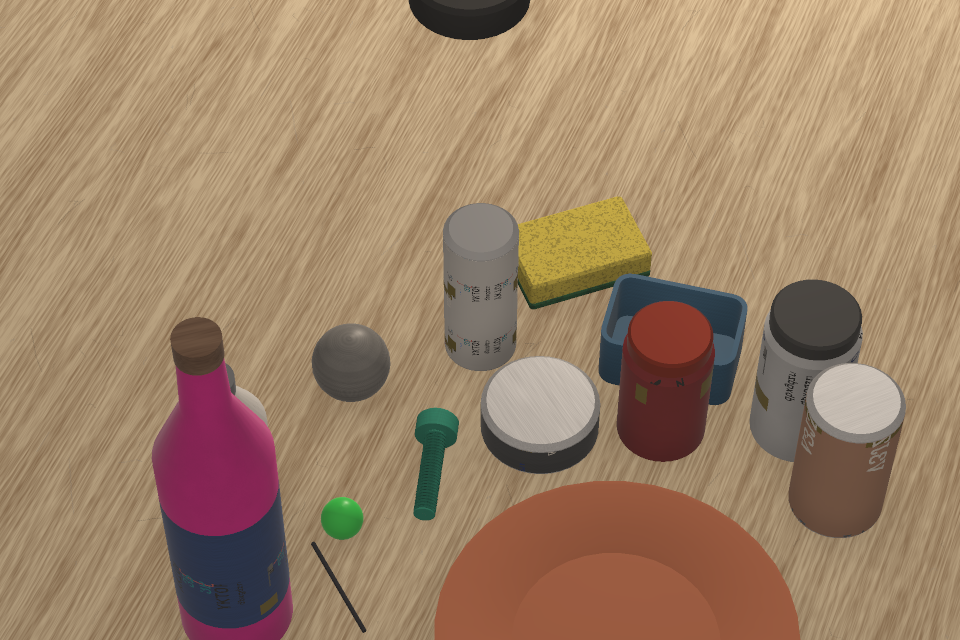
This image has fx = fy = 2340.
Q1. camera to the can at <480, 286> distance pls
Use a full sentence.
A1. Along the camera's viewing axis, the can at <480, 286> is 5.4 feet out.

Q2. I want to know how far the sponge at <579, 252> is from the camera. Use a full sentence.
A2. The sponge at <579, 252> sits 5.8 feet from the camera.

Q3. Could you figure out which of the ball at <350, 362> and point <305, 31> is farther away? Use a full sentence.
A3. As for the ball at <350, 362> and point <305, 31>, the farther away is point <305, 31>.

Q4. From where this photo was taken, how far away is the bolt at <434, 442>? Use a full sentence.
A4. The distance from the camera to the bolt at <434, 442> is 5.4 feet.

